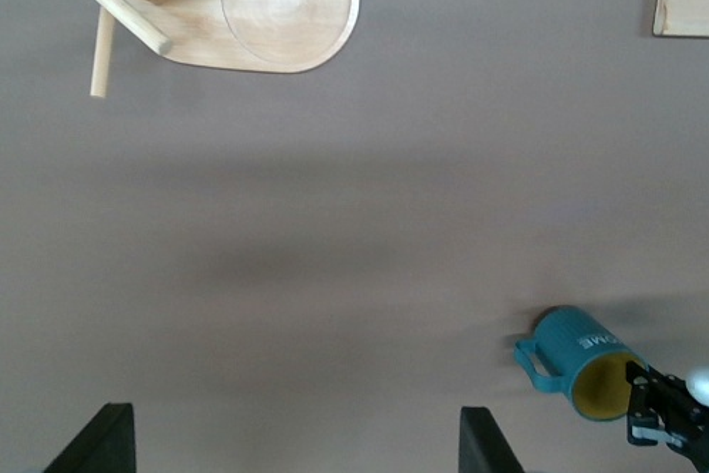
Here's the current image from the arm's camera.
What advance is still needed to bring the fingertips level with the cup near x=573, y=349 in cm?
34.8 centimeters.
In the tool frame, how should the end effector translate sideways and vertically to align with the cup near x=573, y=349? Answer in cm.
Right by 23.5 centimeters / down by 10.5 centimeters.
